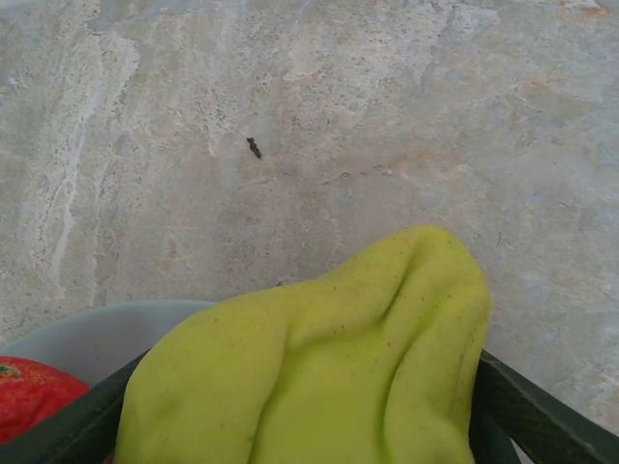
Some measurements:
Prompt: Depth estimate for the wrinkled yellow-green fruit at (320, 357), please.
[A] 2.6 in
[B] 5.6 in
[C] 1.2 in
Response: A

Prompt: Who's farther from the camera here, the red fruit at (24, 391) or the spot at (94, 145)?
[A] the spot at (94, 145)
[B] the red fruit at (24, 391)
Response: A

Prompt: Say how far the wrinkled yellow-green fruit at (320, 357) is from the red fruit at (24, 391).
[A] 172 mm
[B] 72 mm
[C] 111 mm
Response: B

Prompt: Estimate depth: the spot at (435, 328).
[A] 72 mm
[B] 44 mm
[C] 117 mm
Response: A

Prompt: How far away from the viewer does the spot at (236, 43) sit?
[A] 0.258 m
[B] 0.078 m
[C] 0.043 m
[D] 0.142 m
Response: D

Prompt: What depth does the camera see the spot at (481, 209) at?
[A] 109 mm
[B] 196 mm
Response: A

